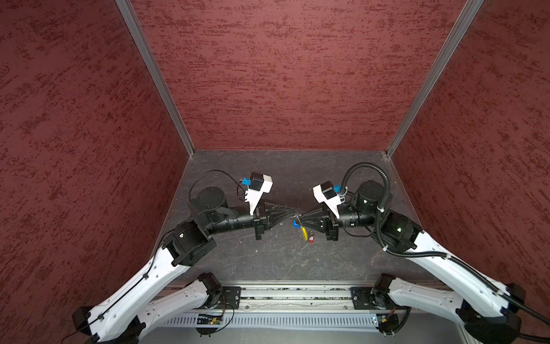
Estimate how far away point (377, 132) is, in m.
1.174
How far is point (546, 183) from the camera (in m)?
0.531
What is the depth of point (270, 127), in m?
1.133
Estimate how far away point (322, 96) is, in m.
0.991
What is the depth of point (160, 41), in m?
0.816
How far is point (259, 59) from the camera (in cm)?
85.9
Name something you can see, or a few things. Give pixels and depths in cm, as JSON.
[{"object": "white slotted cable duct", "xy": [230, 321], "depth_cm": 69.8}, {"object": "aluminium mounting rail", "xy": [254, 298], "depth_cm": 76.7}]
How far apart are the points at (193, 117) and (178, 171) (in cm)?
29.8
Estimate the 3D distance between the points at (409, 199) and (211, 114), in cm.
112.7
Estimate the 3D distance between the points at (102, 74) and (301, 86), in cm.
72.2
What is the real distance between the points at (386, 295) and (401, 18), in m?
0.957
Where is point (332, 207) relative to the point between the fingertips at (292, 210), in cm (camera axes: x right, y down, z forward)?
9.4, -1.2, -2.3
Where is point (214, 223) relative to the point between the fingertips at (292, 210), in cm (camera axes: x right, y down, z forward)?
-16.9, 1.2, -7.9
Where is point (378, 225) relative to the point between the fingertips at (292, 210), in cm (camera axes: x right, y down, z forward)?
19.9, 2.9, -3.2
